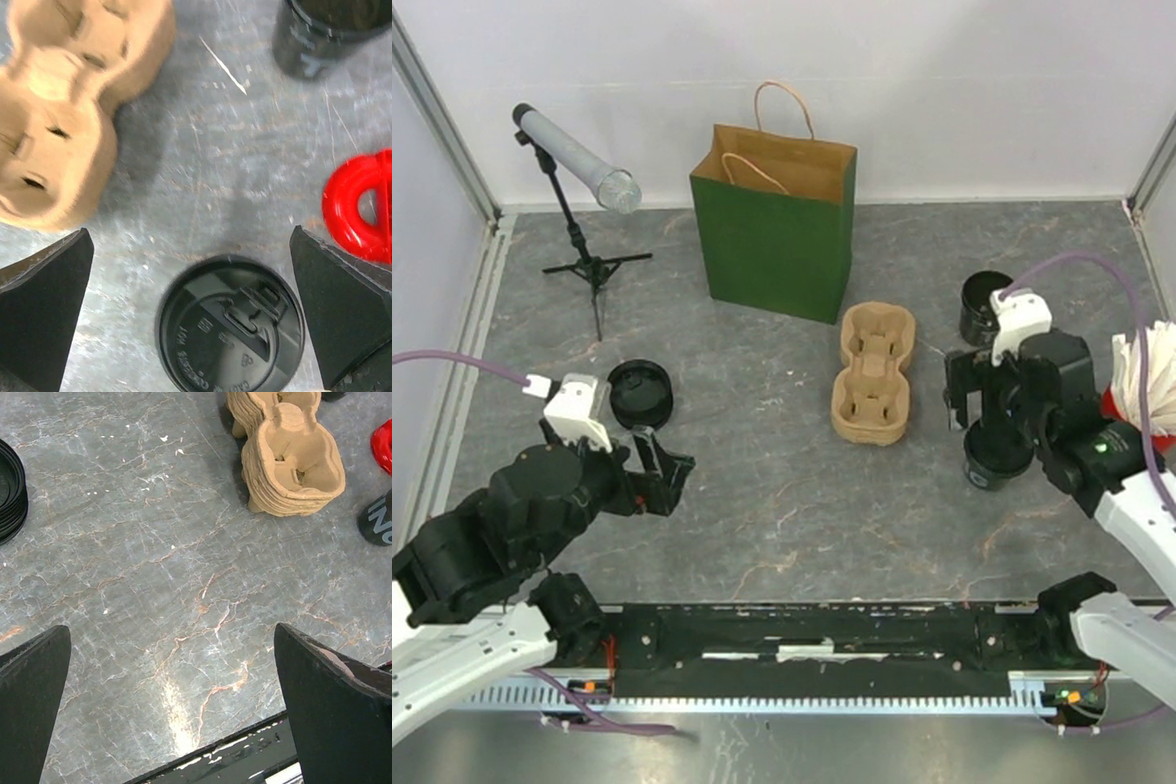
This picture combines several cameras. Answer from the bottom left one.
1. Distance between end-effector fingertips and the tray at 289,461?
36.9 cm
